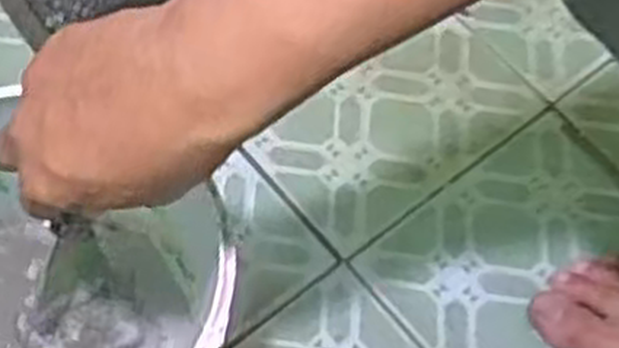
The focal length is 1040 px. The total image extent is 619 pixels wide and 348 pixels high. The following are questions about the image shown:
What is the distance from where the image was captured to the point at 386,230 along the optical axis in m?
0.714

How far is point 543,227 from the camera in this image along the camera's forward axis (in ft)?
2.427

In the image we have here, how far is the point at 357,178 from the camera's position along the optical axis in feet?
2.378

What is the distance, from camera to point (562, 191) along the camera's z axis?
757mm

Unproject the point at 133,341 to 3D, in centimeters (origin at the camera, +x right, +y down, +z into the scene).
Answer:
(-10.3, 9.8, 60.3)

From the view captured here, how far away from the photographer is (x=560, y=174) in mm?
762

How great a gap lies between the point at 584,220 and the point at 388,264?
5.76 inches

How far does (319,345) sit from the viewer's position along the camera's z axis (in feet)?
2.190

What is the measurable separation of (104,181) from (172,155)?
0.031 m

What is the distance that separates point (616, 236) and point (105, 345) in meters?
0.360

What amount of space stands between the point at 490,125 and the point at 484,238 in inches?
3.48

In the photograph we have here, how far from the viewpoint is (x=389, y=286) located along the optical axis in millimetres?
695

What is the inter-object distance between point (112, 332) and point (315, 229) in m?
0.166

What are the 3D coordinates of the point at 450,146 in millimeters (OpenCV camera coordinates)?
(98, -20, 754)

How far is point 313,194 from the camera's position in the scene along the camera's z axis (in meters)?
0.713

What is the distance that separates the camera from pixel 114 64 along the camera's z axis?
1.269ft

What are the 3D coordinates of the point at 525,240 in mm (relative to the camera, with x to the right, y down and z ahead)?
(143, 45, 732)
